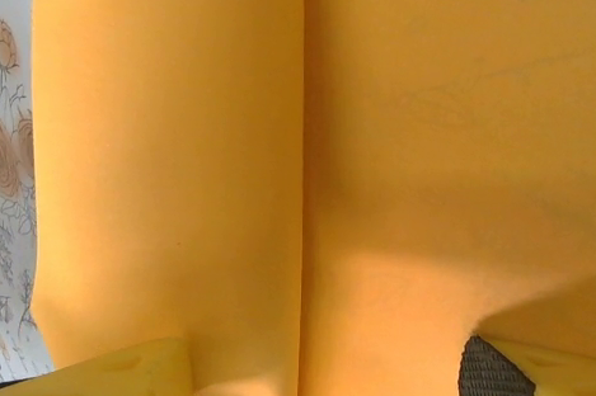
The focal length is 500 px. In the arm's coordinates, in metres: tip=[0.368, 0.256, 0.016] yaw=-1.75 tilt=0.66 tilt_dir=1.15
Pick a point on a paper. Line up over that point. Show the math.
Paper: pixel (430, 118)
Spot straight below the gripper: (377, 321)
Error right in the picture: about 0.010 m
Error up in the picture: about 0.045 m
Picture right, in the arm's axes = (cos(yaw), sin(yaw)) = (cos(-1.75), sin(-1.75)) = (-0.178, -0.984)
Picture up, in the arm's axes = (-sin(yaw), cos(yaw)) = (0.984, -0.178)
Move = error right * picture right + error up * picture up = 0.010 * (-0.178, -0.984) + 0.045 * (0.984, -0.178) = (0.043, -0.018) m
New position = tip + move = (0.368, 0.256) + (0.043, -0.018) = (0.411, 0.238) m
Length of the move = sqrt(0.043^2 + (-0.018)^2) = 0.047 m
Already lined up (within 0.02 m)? 0.047 >= 0.02, so no
